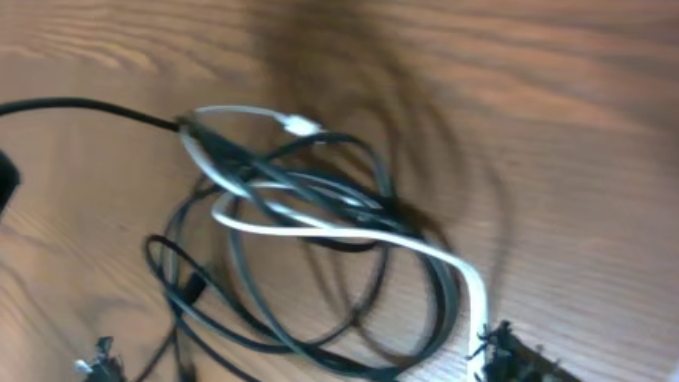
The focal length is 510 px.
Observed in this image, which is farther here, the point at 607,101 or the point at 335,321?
the point at 335,321

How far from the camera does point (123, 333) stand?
391 mm

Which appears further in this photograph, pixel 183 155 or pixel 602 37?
pixel 183 155

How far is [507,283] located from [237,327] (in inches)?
6.80

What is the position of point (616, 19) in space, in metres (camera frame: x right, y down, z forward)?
(0.116, -0.072, 0.230)

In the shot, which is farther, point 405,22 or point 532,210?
point 405,22

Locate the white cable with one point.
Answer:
(425, 248)

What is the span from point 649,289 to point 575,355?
3.9 cm

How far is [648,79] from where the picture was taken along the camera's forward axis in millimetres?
220

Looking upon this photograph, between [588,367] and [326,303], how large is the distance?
133 mm

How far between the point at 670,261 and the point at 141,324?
33.9 centimetres

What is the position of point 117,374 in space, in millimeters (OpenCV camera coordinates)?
(-41, 34, 89)

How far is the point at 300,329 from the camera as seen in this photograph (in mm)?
298

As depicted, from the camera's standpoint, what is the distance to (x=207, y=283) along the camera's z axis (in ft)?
1.127

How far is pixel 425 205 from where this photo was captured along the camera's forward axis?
26.6 cm

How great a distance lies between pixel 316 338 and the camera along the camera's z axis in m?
0.290

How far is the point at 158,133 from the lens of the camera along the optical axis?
0.399 metres

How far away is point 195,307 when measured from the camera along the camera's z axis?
346 mm
